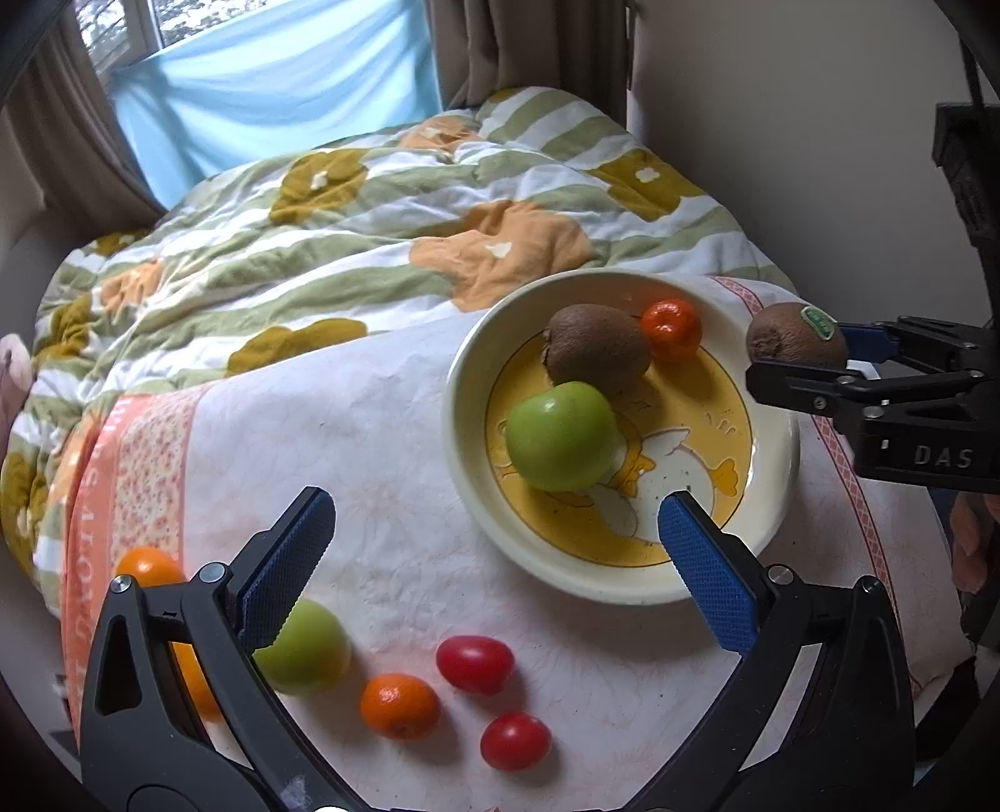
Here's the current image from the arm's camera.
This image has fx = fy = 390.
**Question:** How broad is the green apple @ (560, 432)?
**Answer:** 2.0 in

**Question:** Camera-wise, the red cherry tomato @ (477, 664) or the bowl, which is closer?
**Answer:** The red cherry tomato

